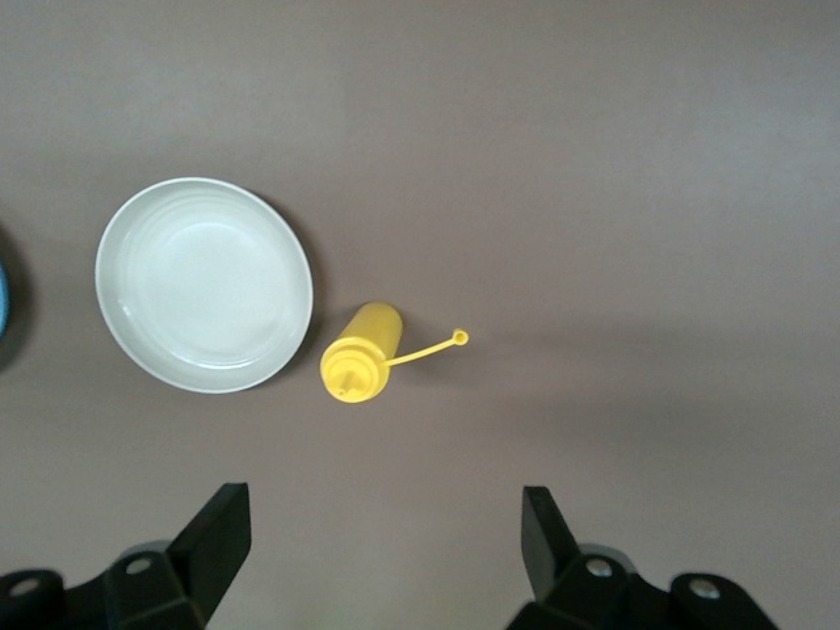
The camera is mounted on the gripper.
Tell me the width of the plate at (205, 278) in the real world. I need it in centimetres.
The span of the plate at (205, 278) from edge to edge is 19.8 cm.
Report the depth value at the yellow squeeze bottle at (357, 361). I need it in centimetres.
The z-distance from the camera to the yellow squeeze bottle at (357, 361) is 33.5 cm.
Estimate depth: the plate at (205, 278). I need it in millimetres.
The plate at (205, 278) sits 477 mm from the camera.
